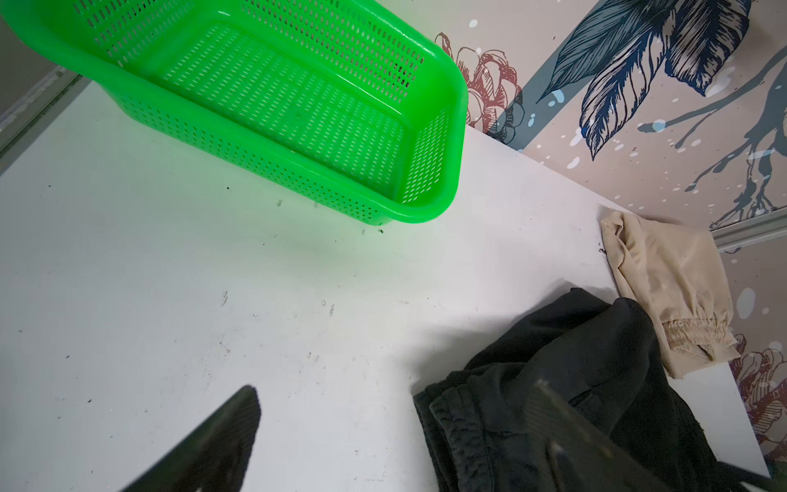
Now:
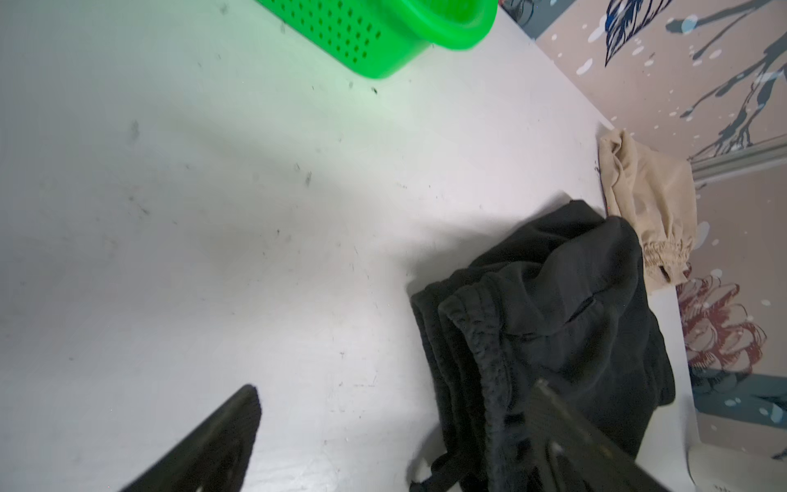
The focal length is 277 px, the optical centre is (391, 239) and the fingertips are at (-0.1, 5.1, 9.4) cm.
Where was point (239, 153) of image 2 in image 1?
[286, 300]
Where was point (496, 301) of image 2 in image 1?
[475, 401]
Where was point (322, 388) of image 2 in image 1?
[340, 483]
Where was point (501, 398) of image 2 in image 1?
[479, 490]
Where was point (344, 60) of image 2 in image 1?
[357, 218]
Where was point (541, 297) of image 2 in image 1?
[515, 397]
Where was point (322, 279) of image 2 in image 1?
[341, 388]
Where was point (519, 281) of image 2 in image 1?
[496, 384]
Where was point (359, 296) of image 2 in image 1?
[370, 400]
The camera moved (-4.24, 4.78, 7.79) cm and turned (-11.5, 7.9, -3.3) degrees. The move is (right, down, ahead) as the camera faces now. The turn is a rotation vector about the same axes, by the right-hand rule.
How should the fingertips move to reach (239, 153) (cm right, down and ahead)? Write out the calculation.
Match in image 1: (286, 300)
Lens distortion: small, but non-square pixels can throw off triangulation
Depth by eye: about 18.4 cm
Right of the camera: about -10.1 cm
Down from the camera: about -5.3 cm
Offset = (right, down, depth) - fingertips = (-10.1, -5.3, 18.4) - (-0.1, 5.1, 9.4) = (-10.0, -10.4, 9.0) cm
Would the fingertips close on that exact spot? no
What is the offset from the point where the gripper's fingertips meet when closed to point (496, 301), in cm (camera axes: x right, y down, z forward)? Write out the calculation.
Match in image 1: (475, 401)
Lens distortion: small
With the camera's turn undone = (475, 401) rotated by (11.5, -7.9, 3.3) degrees = (422, 333)
Disparity in x = 422 - 496 = -74 px
Pixels from centre = 422 - 391 = 31 px
Depth = (focal length * move right - pixels from centre * move ahead) / disparity = (277 * (-4.24) - 31 * 7.79) / (-74) = (-1174.48 - 241.49) / (-74) = -1415.97 / (-74) = 19.1 cm
Right of the camera: about 7.3 cm
Down from the camera: about 4.0 cm
Offset = (right, down, depth) - fingertips = (7.3, 4.0, 19.1) - (-0.1, 5.1, 9.4) = (7.4, -1.1, 9.7) cm
Would the fingertips close on that exact spot? no
